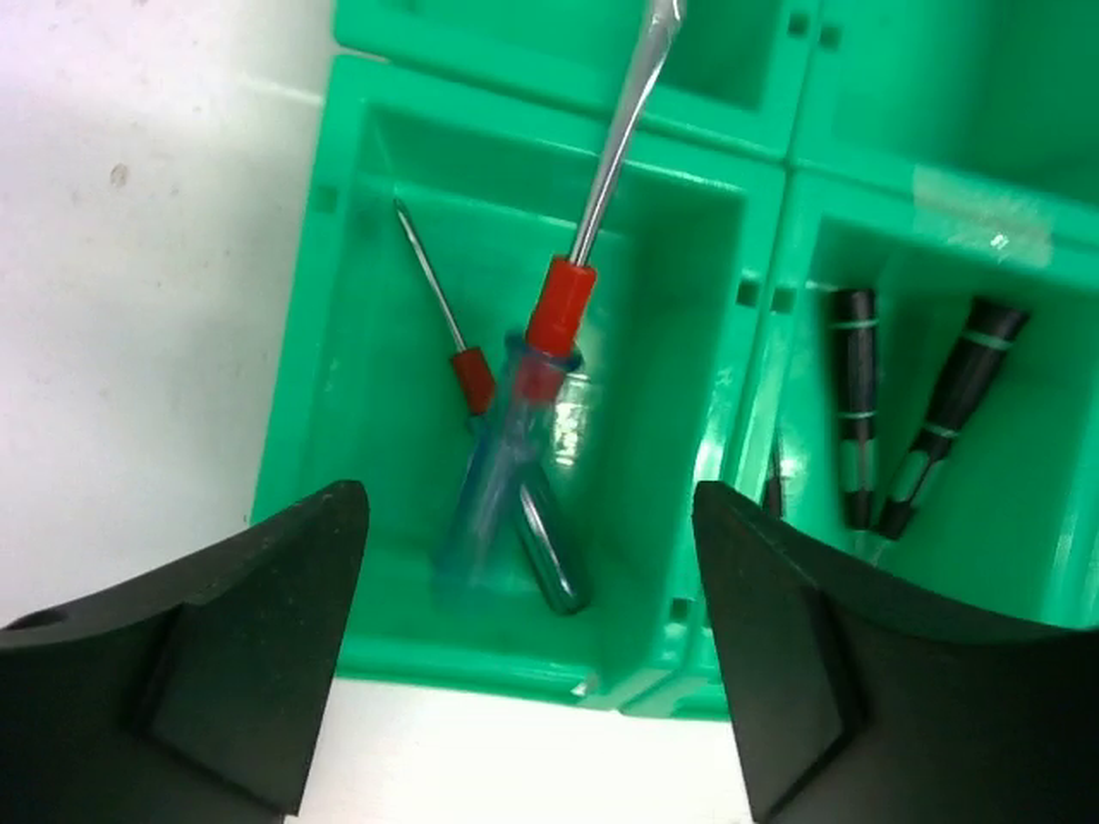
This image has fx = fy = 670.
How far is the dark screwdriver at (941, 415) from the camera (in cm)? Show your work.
Real size ≈ 9.3 cm
Edge pixels: (876, 532), (1003, 305)
Apparent size = √((1003 − 876)² + (532 − 305)²) = 260 px
Distance = focal length × real size ÷ apparent size = 670 × 9.3 ÷ 260 = 24.0 cm
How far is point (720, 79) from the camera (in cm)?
20.8
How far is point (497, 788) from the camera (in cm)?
26.1
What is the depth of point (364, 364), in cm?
23.3
